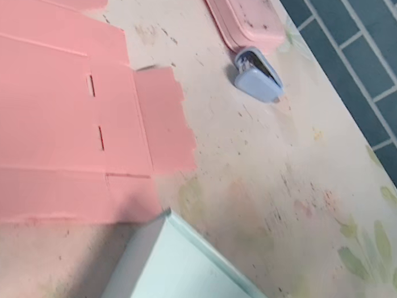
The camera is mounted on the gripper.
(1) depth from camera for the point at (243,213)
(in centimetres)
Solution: Looks like 37.1 cm.
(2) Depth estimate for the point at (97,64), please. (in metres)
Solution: Roughly 0.325 m.
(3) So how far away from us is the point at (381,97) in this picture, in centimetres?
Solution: Approximately 67.5 cm.
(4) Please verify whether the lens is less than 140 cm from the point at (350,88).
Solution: Yes
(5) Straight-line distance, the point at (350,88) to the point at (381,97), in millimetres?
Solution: approx 44 mm
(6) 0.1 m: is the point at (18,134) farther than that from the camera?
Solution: Yes
